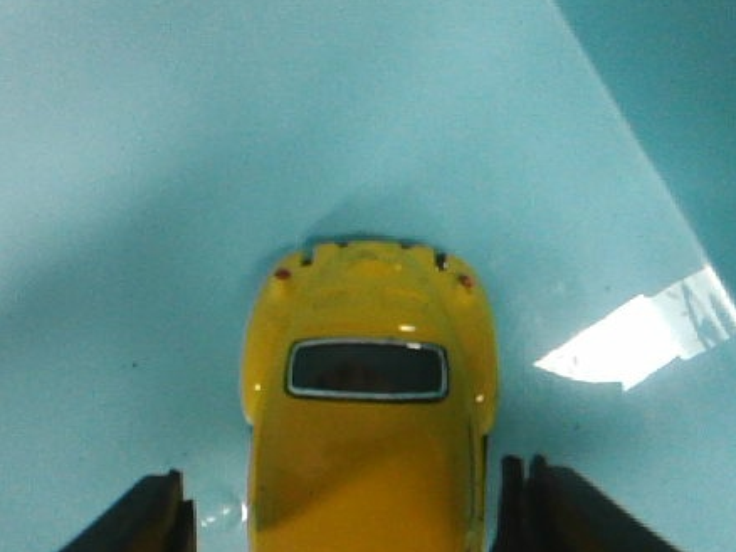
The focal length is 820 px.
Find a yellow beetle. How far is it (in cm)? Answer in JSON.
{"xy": [368, 391], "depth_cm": 13.4}
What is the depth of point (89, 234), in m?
0.17
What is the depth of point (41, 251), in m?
0.17
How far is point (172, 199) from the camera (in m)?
0.17
